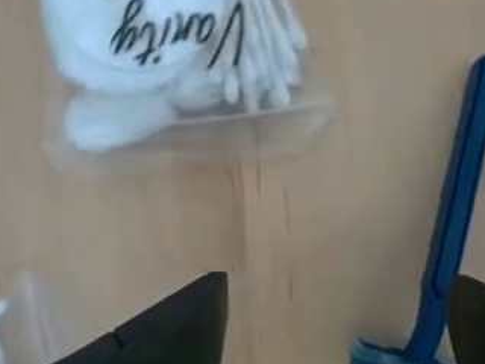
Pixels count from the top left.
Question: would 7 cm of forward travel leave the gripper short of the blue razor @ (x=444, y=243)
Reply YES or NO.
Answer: NO

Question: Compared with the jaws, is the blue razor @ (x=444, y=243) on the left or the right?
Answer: The blue razor @ (x=444, y=243)? right.

